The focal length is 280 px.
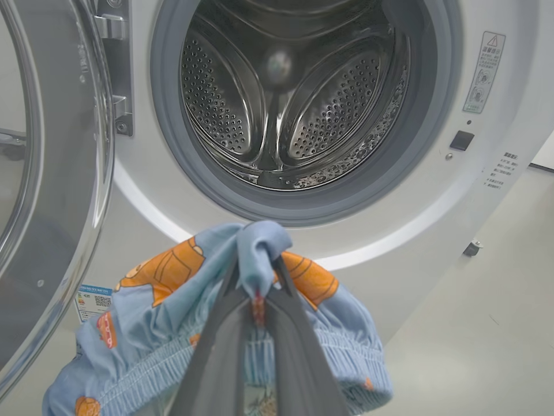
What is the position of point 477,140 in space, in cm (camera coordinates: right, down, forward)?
(24.3, -8.3, 35.4)

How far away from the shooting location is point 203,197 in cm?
37.0

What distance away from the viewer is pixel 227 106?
60.3 cm

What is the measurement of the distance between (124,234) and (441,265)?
1.516ft

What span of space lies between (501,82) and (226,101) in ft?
1.515

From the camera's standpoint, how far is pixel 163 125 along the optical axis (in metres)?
0.306

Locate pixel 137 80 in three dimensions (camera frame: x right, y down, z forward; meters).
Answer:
(-0.146, -0.134, 0.278)

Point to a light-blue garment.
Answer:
(143, 323)

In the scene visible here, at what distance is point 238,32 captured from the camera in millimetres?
507

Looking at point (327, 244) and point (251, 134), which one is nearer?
point (327, 244)

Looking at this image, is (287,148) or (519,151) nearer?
(519,151)

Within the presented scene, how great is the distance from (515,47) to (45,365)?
2.430 ft

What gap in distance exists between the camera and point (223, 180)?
0.367m

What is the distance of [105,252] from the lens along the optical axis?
376mm

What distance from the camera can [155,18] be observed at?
0.249m

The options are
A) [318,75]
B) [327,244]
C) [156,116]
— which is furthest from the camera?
[318,75]

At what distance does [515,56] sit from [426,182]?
16.2cm

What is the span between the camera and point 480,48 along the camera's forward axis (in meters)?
0.297
